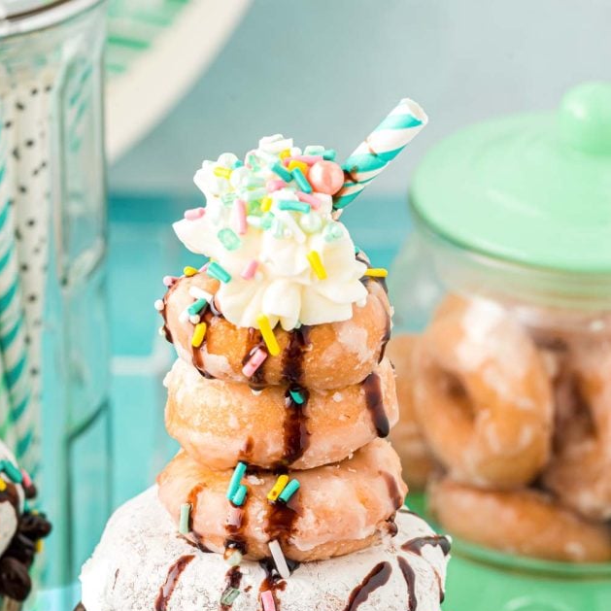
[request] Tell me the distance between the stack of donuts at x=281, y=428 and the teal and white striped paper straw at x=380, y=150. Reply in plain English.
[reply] Straight-line distance, the stack of donuts at x=281, y=428 to the teal and white striped paper straw at x=380, y=150: 2.6 inches.
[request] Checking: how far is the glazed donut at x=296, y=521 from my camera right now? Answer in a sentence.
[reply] The distance from the camera to the glazed donut at x=296, y=521 is 22.6 inches.
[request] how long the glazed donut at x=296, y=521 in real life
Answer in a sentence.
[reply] The real-world length of the glazed donut at x=296, y=521 comes to approximately 2.2 inches.
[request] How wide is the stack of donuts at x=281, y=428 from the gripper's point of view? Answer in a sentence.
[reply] The breadth of the stack of donuts at x=281, y=428 is about 2.3 inches.
